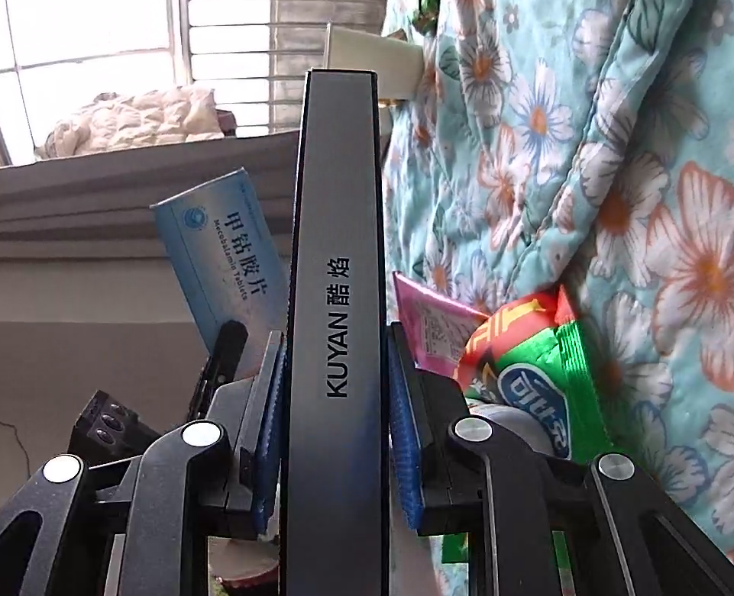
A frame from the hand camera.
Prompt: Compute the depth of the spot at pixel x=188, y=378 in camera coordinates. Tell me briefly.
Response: Around 1608 millimetres.

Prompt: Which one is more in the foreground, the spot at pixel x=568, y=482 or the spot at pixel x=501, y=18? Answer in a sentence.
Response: The spot at pixel x=568, y=482 is closer to the camera.

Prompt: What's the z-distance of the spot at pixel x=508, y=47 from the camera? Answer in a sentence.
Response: The depth is 223 millimetres.

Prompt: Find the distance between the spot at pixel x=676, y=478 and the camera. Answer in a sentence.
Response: I'd say 148 millimetres.

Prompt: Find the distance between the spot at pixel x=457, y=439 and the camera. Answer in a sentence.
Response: I'd estimate 80 millimetres.

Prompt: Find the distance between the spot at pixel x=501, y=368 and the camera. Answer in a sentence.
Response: It's about 237 millimetres away.

